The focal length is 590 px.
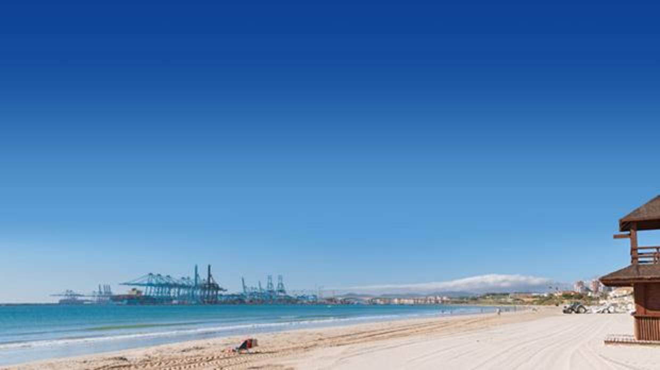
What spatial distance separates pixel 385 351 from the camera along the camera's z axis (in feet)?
64.5

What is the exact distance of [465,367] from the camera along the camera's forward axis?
1487cm

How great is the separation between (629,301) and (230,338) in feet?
202

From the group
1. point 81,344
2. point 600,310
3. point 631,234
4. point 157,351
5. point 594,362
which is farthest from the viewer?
point 600,310

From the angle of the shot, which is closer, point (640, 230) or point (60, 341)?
point (640, 230)

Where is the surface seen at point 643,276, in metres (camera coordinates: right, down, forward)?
(9.43, 2.74, 17.78)

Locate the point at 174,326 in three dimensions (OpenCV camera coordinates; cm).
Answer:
(-1369, 1246, 5219)

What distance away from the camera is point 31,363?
21.0 metres

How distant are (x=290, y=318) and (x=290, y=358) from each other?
182 ft

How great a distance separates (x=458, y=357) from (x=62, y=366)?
12766 millimetres

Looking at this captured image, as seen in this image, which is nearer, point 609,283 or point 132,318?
point 609,283

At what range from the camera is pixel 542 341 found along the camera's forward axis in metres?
22.3

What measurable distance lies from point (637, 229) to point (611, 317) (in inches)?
1229

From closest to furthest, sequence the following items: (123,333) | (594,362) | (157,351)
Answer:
1. (594,362)
2. (157,351)
3. (123,333)

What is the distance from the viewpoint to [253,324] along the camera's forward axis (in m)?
55.2

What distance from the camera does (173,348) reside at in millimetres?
25984

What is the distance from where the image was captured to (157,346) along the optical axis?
27.6 m

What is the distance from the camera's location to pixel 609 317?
4709cm

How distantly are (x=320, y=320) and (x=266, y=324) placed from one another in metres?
10.9

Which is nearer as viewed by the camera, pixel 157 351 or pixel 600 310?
pixel 157 351

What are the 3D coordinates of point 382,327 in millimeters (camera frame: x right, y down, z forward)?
(3801, 10220, 42469)

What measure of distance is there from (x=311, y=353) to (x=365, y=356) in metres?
2.83

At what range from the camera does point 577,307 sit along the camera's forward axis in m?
62.0
